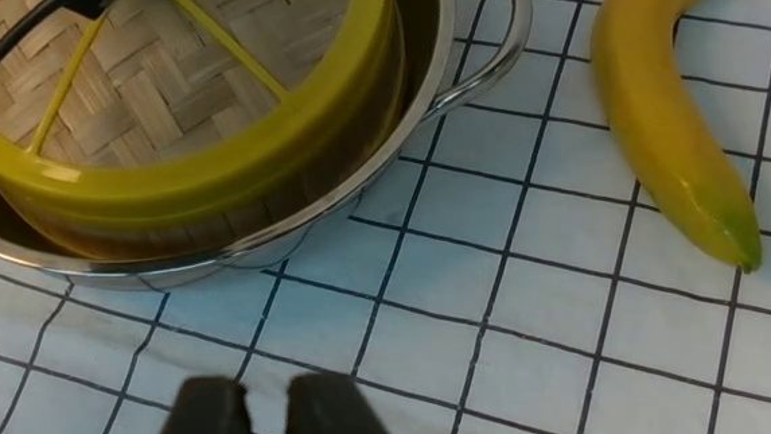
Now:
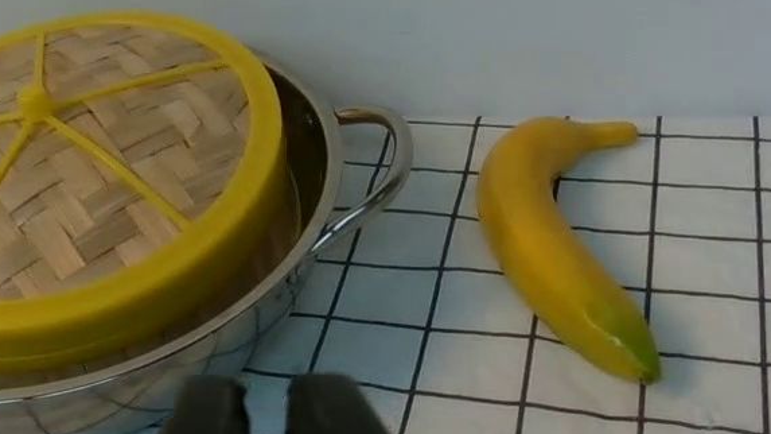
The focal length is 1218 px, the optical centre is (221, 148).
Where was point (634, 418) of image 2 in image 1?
[726, 302]
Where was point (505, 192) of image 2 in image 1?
[623, 46]
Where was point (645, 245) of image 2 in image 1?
[761, 105]
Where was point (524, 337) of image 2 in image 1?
[624, 204]
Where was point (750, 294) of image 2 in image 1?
out of view
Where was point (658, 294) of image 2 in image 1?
[768, 163]
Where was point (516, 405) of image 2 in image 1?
[609, 277]
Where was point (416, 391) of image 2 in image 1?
[510, 253]
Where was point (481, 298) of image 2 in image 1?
[584, 155]
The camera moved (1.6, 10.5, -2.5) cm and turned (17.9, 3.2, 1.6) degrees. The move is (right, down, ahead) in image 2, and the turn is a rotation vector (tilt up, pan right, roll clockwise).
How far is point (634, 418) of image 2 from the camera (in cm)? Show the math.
In image 1: (726, 302)
Lens distortion: small
Corrected for the turn = (726, 302) rotated by (-17.9, -3.2, -1.6) degrees = (700, 695)
Shift in y = 695 - 418 = 277 px
Pixels from centre = 695 - 148 = 547 px
Depth = (focal length * move down - pixels from centre * move ahead) / shift = (1218 * 10.5 - 547 * (-2.5)) / 277 = (12789 - (-1367.5)) / 277 = 14156.5 / 277 = 51.1 cm
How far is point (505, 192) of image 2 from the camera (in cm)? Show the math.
In image 1: (623, 46)
Lens distortion: small
Corrected for the turn = (623, 46) rotated by (-17.9, -3.2, -1.6) degrees = (559, 420)
Shift in y = 420 - 192 = 228 px
Pixels from centre = 420 - 148 = 272 px
Depth = (focal length * move down - pixels from centre * move ahead) / shift = (1218 * 10.5 - 272 * (-2.5)) / 228 = (12789 - (-680)) / 228 = 13469 / 228 = 59.1 cm
